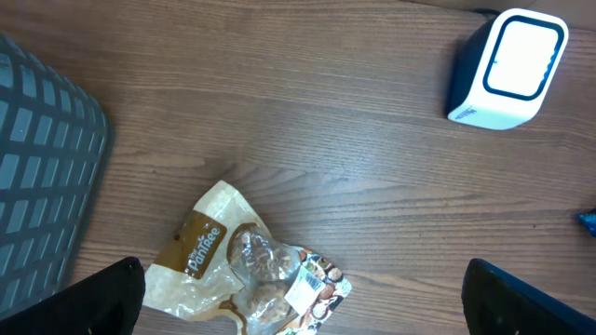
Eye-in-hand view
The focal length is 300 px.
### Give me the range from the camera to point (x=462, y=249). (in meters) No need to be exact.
0.40

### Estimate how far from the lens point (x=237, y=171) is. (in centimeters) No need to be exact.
40

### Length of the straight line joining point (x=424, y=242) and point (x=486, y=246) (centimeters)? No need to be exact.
9

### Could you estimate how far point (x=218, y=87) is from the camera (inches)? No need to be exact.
16

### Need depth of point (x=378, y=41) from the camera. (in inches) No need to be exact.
16

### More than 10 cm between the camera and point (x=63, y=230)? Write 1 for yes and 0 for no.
1

